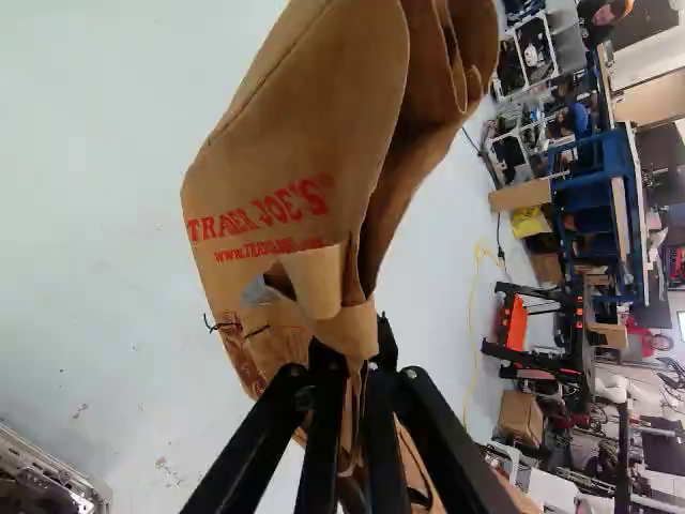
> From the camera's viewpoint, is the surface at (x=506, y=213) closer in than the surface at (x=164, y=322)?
No
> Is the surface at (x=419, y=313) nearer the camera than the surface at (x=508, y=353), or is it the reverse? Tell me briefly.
The surface at (x=419, y=313) is closer to the camera.
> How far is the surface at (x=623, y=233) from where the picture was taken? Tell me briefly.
The surface at (x=623, y=233) sits about 2.41 m away.
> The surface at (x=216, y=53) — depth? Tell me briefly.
Its depth is about 0.91 m.
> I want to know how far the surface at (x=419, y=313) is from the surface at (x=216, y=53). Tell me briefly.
My estimate is 1.54 m.
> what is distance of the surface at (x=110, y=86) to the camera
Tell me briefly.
Somewhere near 0.70 m.
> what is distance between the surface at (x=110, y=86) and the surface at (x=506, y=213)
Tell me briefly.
My estimate is 3.22 m.
